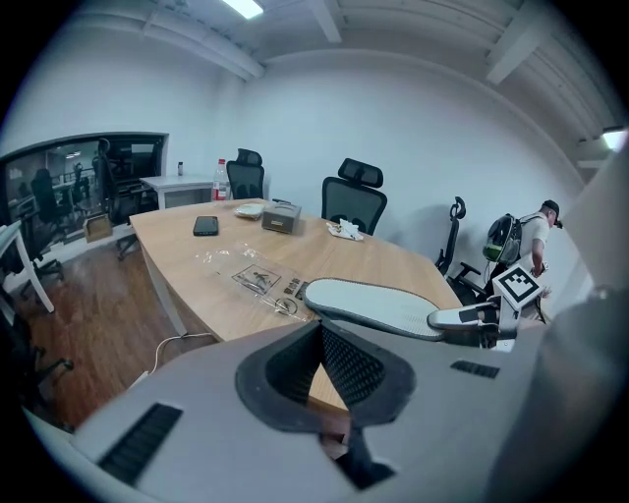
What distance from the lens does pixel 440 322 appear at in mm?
179

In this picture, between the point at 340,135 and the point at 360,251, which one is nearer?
the point at 360,251

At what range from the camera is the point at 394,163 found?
1274mm

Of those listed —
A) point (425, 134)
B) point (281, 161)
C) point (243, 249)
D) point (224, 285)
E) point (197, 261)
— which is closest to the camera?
point (224, 285)

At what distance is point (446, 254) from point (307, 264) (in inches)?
52.69

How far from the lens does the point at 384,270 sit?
0.47 metres

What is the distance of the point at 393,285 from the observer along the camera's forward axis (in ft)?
1.31

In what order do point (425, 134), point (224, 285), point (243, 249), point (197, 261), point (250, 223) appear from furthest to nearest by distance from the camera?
1. point (425, 134)
2. point (250, 223)
3. point (243, 249)
4. point (197, 261)
5. point (224, 285)

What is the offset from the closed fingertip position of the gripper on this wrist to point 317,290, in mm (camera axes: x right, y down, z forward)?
(-6, 25, 169)

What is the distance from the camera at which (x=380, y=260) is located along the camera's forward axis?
21.19 inches

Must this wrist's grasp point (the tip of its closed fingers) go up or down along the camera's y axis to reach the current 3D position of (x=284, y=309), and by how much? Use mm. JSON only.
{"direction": "down", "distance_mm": 50}

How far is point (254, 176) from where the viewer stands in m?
1.55

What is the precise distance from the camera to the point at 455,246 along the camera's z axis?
121.6 centimetres

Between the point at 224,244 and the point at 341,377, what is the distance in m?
0.42

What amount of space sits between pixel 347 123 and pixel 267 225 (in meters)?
1.55

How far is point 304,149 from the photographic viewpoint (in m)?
1.53

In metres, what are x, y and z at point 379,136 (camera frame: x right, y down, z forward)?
(0.640, -1.157, 1.224)

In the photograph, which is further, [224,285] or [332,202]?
[332,202]

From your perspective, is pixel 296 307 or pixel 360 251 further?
pixel 360 251

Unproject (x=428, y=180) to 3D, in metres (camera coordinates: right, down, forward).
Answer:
(1.115, -0.699, 1.205)

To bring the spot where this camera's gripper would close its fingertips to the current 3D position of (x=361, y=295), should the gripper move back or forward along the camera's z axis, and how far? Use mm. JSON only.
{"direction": "forward", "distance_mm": 166}

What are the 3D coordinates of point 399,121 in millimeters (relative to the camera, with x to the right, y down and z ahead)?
(829, -1291, 1093)

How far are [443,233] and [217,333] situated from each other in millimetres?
1891

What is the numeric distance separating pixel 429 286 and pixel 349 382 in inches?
21.31

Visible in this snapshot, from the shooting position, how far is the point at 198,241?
0.35 meters

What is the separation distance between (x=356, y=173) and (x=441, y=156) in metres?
0.99

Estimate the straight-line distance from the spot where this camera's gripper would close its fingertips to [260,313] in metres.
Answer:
0.16
